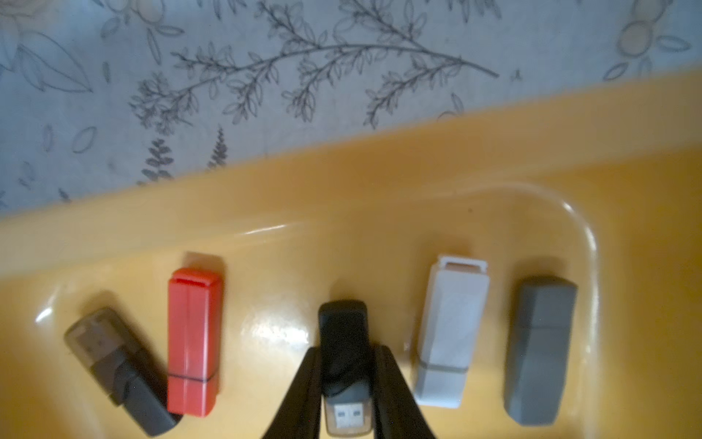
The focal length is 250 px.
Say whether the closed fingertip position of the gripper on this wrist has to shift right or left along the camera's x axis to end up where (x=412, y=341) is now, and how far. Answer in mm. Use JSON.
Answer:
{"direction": "right", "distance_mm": 25}

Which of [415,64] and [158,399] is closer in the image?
[415,64]

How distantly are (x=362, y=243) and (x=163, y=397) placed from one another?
0.335 feet

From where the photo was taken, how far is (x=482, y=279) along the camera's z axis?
0.081 metres

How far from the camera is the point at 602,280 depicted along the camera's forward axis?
0.283ft

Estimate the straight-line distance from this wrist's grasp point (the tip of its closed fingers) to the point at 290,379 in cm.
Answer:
2.8

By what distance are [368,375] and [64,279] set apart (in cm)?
12.2

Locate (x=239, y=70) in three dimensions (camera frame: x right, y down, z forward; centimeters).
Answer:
(-3.6, -4.5, 8.1)

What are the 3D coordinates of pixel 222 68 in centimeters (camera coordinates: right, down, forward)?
(-4.1, -4.6, 8.1)

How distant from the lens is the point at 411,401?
6.7cm

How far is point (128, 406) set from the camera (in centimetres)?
10.0

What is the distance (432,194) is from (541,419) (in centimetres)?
9.1

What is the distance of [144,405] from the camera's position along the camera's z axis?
9.9 centimetres

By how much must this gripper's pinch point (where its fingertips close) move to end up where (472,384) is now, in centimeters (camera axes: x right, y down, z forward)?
(5.0, 1.2, 0.4)

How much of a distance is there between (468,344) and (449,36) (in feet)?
0.312

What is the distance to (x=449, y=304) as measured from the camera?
0.084 m

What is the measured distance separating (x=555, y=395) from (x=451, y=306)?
0.176 ft

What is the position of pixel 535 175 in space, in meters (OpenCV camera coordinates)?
(0.062, -0.013, 0.081)

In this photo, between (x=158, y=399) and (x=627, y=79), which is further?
(x=158, y=399)

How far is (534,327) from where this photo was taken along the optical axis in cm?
8.5

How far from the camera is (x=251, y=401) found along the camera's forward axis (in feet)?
0.347

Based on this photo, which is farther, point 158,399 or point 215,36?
point 158,399

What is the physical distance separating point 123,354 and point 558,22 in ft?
0.609

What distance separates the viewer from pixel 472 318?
0.084 m

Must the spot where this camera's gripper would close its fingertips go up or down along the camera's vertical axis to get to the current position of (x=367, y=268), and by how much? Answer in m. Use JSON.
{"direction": "up", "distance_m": 0.034}
